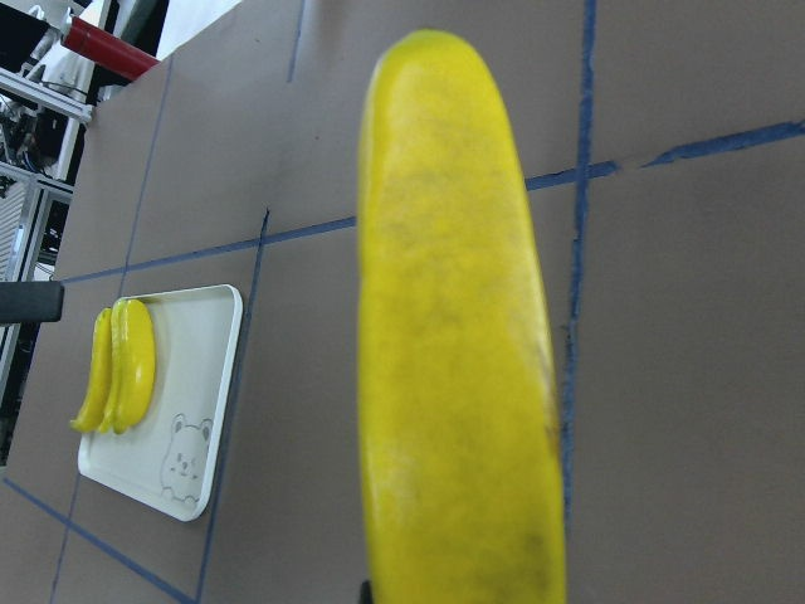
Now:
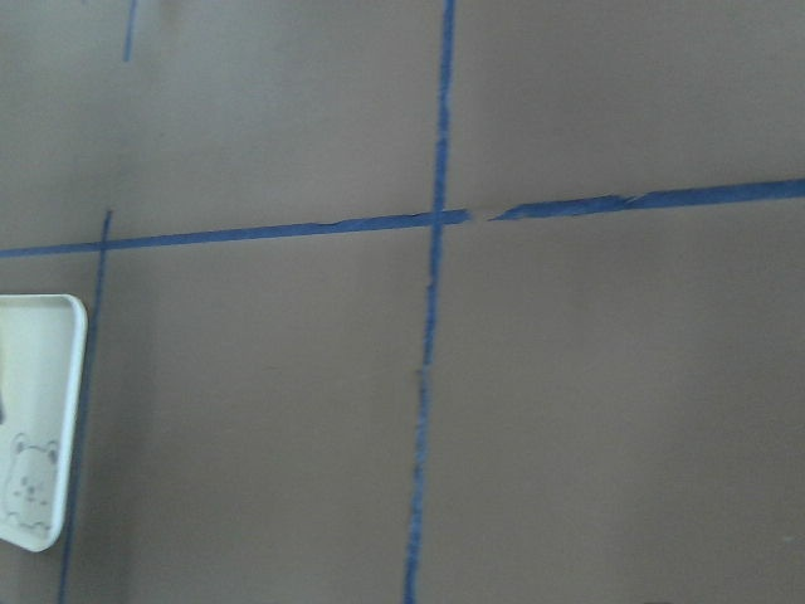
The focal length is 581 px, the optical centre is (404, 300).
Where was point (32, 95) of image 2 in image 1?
[209, 123]
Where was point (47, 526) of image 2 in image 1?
[195, 498]
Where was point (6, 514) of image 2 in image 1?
[162, 488]
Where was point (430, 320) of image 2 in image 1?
[575, 272]
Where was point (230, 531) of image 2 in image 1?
[365, 497]
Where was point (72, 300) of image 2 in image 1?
[230, 289]
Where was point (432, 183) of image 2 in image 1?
[576, 139]
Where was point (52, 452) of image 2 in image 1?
[205, 429]
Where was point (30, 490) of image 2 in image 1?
[184, 465]
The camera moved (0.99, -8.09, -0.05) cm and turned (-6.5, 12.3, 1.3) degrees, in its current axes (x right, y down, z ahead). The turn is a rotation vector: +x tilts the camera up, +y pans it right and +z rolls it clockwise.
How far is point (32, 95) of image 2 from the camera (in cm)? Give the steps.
Match in image 1: (209, 123)
Lens distortion: small
With the camera's turn undone = (209, 123) rotated by (6.5, -12.3, -1.3) degrees = (38, 31)
Parallax in y = 31 - 95 = -64 px
Pixels from centre = 31 - 300 = -269 px
Depth = (focal length * move down - pixels from centre * move ahead) / parallax = (581 * (-8.09) - (-269) * (-0.05)) / (-64) = (-4700.29 - 13.45) / (-64) = -4713.74 / (-64) = 73.7 cm
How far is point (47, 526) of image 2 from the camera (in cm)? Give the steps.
Match in image 1: (195, 498)
Lens distortion: small
With the camera's turn undone = (195, 498) rotated by (6.5, -12.3, -1.3) degrees = (55, 450)
Parallax in y = 450 - 526 = -76 px
Pixels from centre = 450 - 300 = 150 px
Depth = (focal length * move down - pixels from centre * move ahead) / parallax = (581 * (-8.09) - 150 * (-0.05)) / (-76) = (-4700.29 - (-7.5)) / (-76) = -4692.79 / (-76) = 61.7 cm
